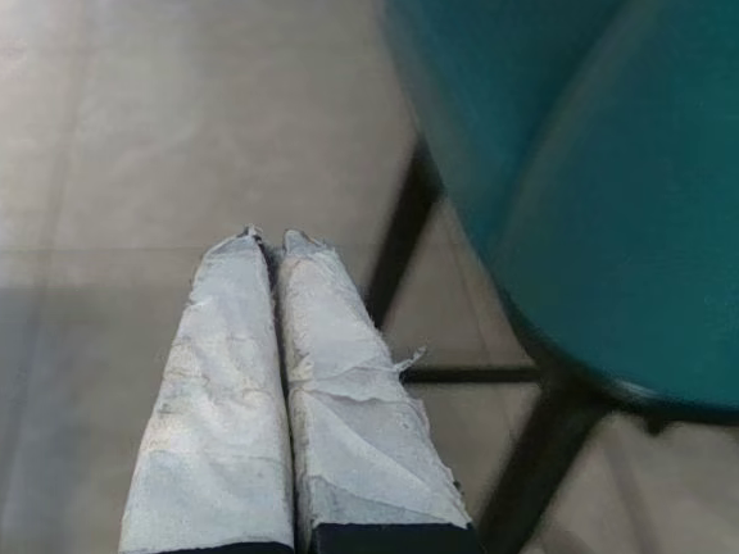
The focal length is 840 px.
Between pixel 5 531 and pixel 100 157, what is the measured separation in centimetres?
68.9

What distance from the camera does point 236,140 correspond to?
55.63 inches

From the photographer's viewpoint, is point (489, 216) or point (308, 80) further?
point (308, 80)

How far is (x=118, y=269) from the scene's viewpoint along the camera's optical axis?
1157 millimetres

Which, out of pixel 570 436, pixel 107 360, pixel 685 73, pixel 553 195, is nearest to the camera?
pixel 685 73

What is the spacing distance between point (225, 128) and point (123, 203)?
0.844ft

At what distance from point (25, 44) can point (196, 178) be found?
1.832 ft

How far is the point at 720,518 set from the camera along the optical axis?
101.2 cm

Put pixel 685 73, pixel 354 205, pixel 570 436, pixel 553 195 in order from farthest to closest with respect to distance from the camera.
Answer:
pixel 354 205, pixel 570 436, pixel 553 195, pixel 685 73

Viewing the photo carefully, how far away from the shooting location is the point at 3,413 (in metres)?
0.95

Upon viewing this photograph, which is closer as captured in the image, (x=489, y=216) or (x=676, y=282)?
(x=676, y=282)

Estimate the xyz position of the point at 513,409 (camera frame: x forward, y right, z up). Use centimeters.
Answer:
(108.1, 17.0, -16.5)

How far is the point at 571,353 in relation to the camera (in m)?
0.41

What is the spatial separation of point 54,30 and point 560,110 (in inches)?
59.25

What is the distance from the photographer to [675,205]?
12.59 inches

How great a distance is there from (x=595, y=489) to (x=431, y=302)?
1.070ft

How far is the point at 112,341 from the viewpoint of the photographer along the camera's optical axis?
106.2cm

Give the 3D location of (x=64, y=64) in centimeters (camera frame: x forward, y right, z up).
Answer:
(152.7, -58.4, 41.2)

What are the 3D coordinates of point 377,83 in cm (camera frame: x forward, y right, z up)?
(158.5, 0.6, 35.7)

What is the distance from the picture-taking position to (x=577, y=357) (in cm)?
41.0

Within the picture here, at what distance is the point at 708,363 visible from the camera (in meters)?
0.38

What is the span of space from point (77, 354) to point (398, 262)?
19.42 inches
